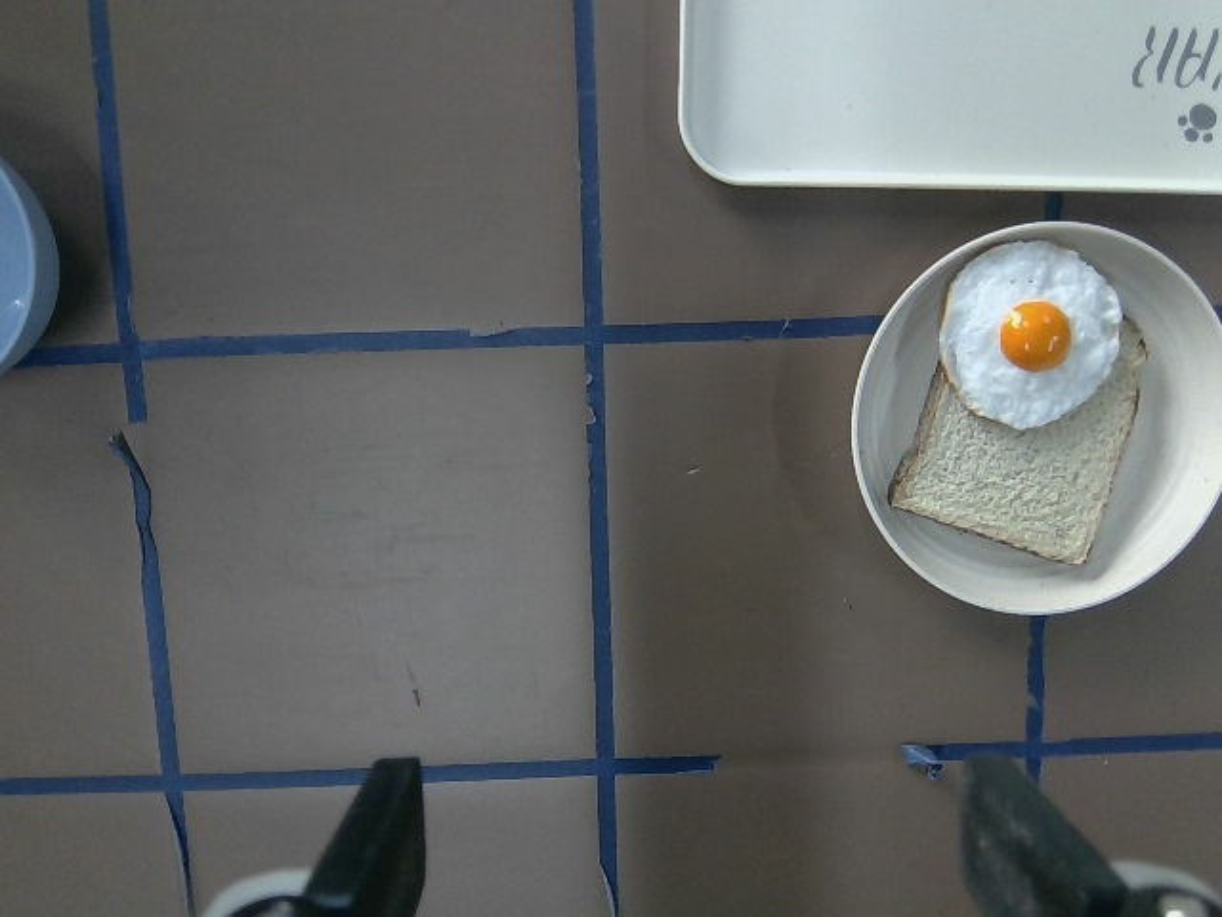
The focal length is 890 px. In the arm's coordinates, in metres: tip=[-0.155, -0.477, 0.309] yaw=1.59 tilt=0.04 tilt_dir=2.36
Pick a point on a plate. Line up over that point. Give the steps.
Plate: at (1169, 478)
Going straight down, the gripper lands at: (628, 518)
Gap right in the image ≈ 0.287 m
Gap up in the image ≈ 0.017 m
Image right, in the arm's axes = (cos(yaw), sin(yaw)) = (cos(1.59), sin(1.59)) = (-0.019, 1.000)
Image up, in the arm's axes = (-sin(yaw), cos(yaw)) = (-1.000, -0.019)
Move = gap right × image right + gap up × image up = 0.287 × (-0.019, 1.000) + 0.017 × (-1.000, -0.019) = (-0.022, 0.287) m
New position = tip + move = (-0.155, -0.477) + (-0.022, 0.287) = (-0.177, -0.190) m
Distance to move = √((-0.022)² + 0.287²) = 0.288 m
Lined up to begin with (within 0.02 m)? 0.288 ≥ 0.02, so no
